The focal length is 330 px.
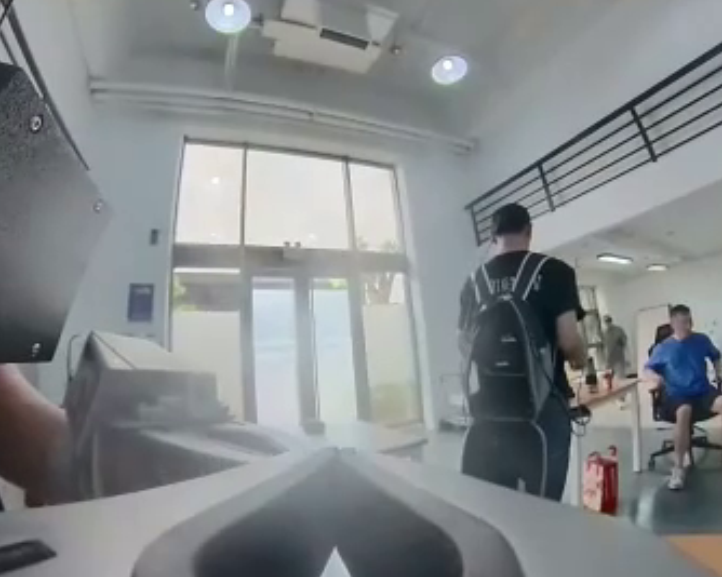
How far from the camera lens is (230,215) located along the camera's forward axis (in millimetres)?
5233

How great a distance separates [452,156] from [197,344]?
22.280 feet

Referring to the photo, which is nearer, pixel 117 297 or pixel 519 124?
pixel 117 297

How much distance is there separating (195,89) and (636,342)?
12.099 metres

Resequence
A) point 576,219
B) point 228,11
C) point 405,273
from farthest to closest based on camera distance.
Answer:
1. point 405,273
2. point 576,219
3. point 228,11

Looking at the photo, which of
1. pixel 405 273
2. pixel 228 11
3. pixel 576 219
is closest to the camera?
pixel 228 11

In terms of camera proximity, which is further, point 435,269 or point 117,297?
point 435,269

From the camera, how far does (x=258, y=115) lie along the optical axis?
5.203m

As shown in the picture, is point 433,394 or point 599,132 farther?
point 433,394

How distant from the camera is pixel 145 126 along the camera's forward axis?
4.562 meters

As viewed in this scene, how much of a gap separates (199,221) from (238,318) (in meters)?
1.761

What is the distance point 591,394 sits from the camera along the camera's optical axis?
240.0 centimetres

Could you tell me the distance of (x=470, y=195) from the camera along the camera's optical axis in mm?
7016

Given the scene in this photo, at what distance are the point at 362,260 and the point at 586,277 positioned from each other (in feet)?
21.636

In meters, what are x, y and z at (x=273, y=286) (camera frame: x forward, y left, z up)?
(5.359, 1.477, 0.034)

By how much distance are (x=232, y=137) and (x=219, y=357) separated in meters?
3.953

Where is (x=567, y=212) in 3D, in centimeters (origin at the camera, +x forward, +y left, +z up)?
(489.2, -345.0, 123.9)

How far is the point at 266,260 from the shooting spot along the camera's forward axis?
5.385m

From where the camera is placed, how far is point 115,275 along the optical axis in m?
3.969

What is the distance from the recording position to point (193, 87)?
4.473 meters

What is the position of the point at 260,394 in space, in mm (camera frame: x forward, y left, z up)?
(4920, 1591, -1703)

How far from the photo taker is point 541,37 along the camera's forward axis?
467.0 centimetres

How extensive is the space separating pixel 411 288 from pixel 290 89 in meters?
4.497
